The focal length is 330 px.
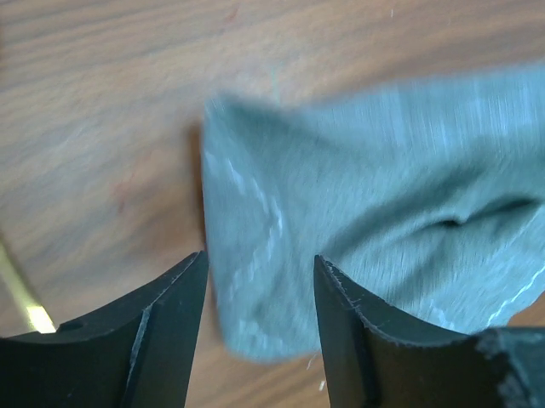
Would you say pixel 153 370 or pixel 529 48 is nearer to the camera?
pixel 153 370

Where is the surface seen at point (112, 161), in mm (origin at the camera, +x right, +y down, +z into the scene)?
(-103, -29, 206)

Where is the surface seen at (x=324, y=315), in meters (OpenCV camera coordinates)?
(0.016, 0.038, 0.117)

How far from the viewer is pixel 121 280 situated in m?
0.217

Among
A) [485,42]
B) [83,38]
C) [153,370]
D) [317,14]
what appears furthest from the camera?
[485,42]

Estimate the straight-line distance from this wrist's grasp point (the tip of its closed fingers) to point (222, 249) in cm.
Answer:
9.4

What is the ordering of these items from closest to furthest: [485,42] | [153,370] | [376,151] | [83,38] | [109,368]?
[109,368], [153,370], [83,38], [376,151], [485,42]

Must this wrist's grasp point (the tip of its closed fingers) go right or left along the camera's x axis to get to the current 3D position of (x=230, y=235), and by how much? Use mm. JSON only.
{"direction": "left", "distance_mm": 26}

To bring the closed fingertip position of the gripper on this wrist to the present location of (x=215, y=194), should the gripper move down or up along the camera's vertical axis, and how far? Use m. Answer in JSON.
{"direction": "up", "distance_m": 0.033}

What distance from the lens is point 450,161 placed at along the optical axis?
296 millimetres

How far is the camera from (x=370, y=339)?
64 mm

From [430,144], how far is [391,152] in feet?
0.136

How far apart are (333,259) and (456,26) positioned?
0.223 meters

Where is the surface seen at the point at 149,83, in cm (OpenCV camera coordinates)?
(-8.1, -7.7, 20.7)

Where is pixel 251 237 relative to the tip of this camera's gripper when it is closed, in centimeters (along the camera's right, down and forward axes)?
(-1.1, -0.2, 9.4)

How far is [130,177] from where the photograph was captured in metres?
0.211

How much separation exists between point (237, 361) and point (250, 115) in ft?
0.606

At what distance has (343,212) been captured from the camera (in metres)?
0.266

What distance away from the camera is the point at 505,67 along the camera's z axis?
303 millimetres

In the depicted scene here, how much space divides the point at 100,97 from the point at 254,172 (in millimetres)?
106

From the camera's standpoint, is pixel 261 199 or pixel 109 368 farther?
pixel 261 199

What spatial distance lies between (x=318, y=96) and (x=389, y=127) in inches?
2.66

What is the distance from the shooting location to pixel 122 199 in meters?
0.211

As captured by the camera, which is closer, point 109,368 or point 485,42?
point 109,368

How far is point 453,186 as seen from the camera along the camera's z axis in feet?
0.965

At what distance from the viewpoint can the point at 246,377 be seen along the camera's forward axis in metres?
0.258

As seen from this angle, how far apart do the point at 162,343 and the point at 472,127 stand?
31.5cm
